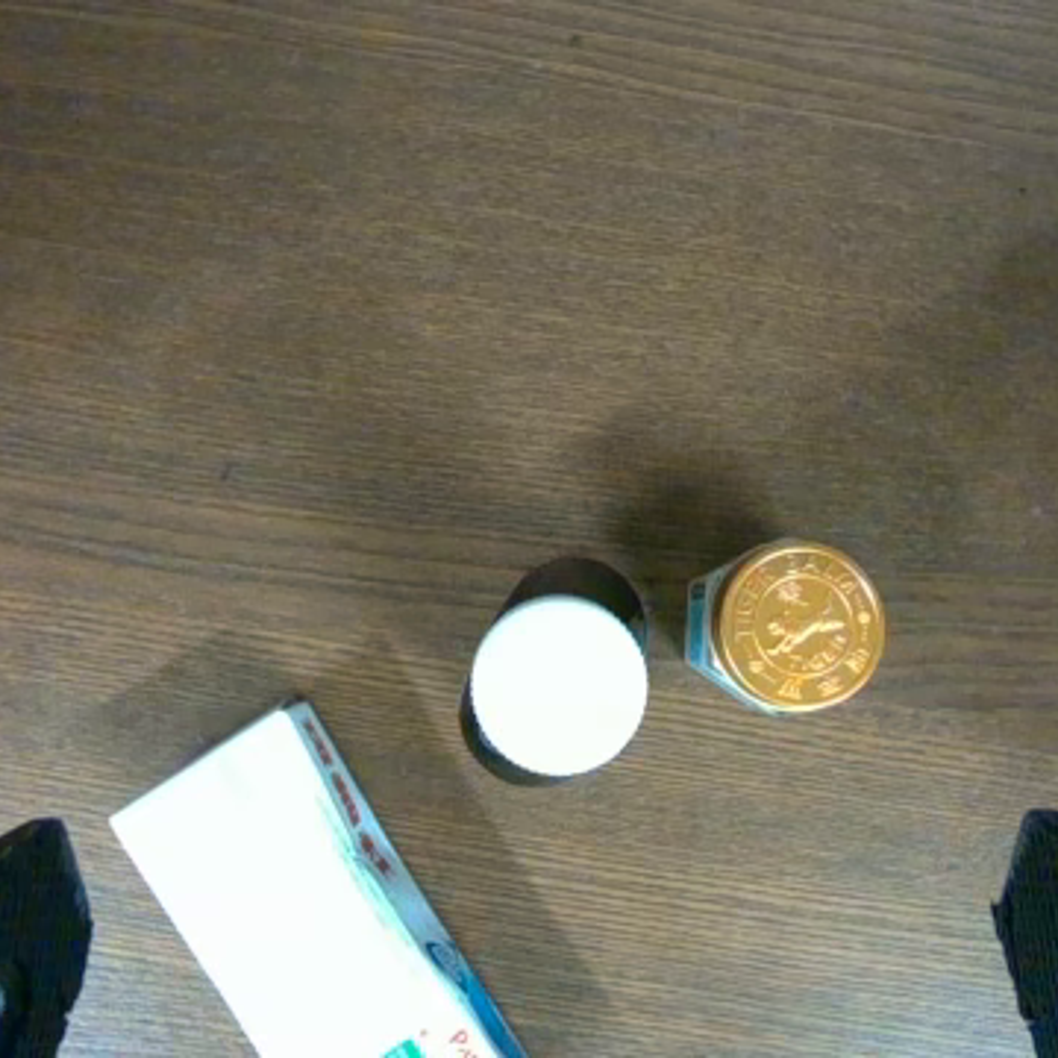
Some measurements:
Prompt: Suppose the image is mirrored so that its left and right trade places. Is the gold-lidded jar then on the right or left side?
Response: left

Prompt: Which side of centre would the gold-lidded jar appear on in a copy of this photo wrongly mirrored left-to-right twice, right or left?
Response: right

